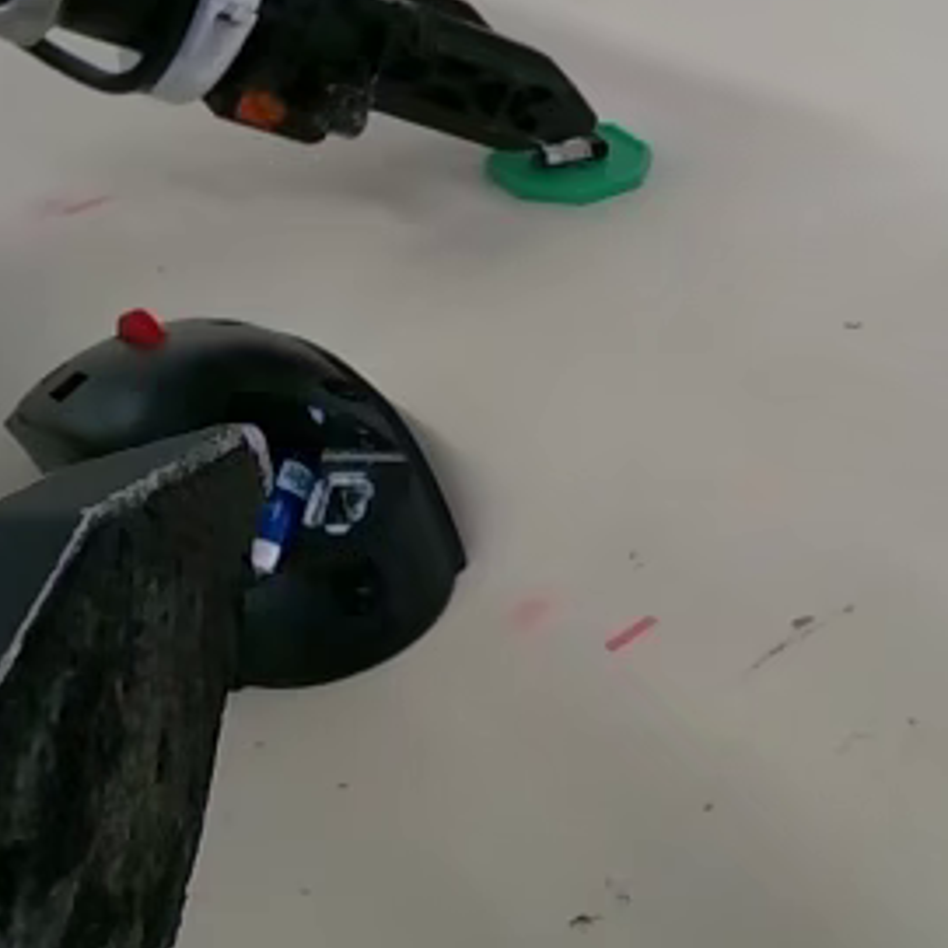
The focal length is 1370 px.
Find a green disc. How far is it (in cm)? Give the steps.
Position in the image: (554, 183)
Edges: (506, 188), (648, 150)
Span in the image = √((648 − 506)² + (188 − 150)²) = 147 px
True span ≈ 4.3 cm
Distance from the camera = focal length × true span / span in the image = 1370 × 4.3 / 147 = 40.1 cm
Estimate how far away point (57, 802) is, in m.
0.067
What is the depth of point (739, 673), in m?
0.234
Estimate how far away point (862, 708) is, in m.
0.227
